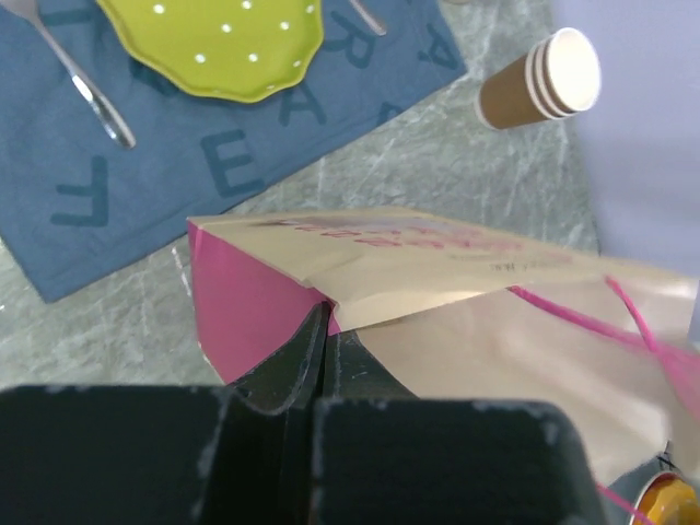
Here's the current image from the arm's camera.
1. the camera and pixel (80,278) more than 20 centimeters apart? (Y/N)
Y
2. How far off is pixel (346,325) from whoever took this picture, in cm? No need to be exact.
Roughly 12 centimeters from the viewpoint.
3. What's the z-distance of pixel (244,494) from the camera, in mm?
Somewhere near 44 millimeters.
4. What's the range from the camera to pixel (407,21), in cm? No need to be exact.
The depth is 48 centimeters.
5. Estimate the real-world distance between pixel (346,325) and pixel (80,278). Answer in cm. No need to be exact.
Roughly 28 centimeters.
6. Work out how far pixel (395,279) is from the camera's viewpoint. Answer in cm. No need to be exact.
Pixel (395,279) sits about 15 centimeters away.
